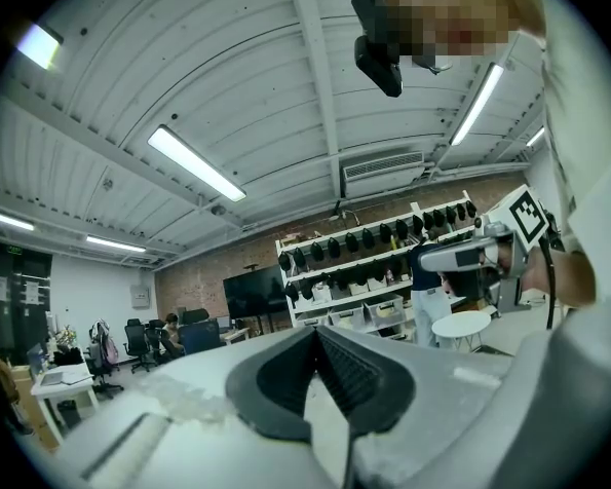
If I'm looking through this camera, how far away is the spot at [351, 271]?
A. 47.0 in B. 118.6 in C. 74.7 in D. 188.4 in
C
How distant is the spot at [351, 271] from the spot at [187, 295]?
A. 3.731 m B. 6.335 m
A
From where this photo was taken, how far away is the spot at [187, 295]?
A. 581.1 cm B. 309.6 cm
B
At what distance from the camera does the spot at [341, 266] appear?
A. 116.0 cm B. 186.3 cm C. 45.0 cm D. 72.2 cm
B
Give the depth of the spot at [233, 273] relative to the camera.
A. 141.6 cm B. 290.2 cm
B
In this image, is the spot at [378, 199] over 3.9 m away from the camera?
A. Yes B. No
B
